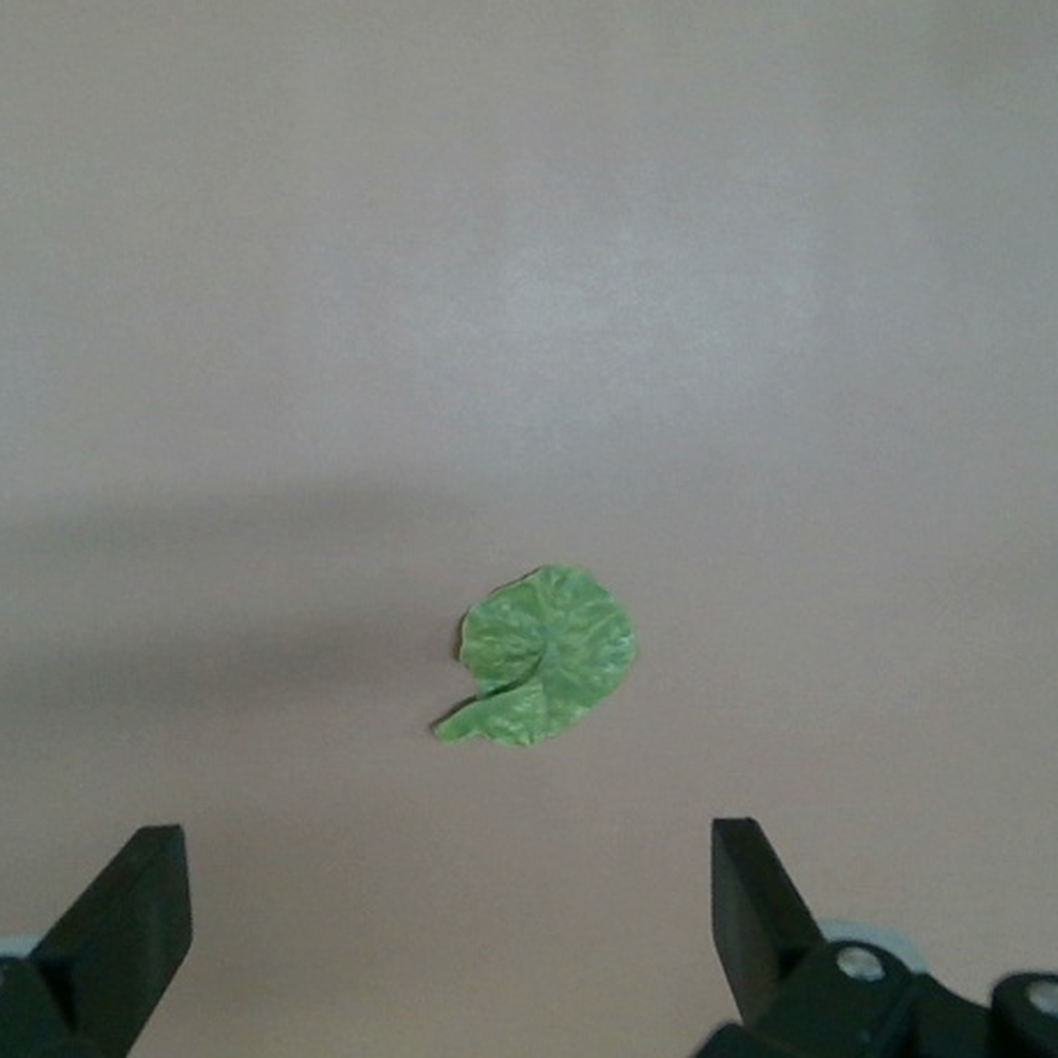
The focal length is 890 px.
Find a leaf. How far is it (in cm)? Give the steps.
Pixel: (548, 645)
Endpoints: (482, 603), (568, 726)
Span in pixels = √((568 − 482)² + (726 − 603)²) = 150 px
Physical span ≈ 10.1 cm
Depth = focal length × physical span / span in pixels = 890 × 10.1 / 150 = 59.9 cm
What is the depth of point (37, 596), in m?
0.566
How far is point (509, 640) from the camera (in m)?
0.586
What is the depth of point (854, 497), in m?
0.589
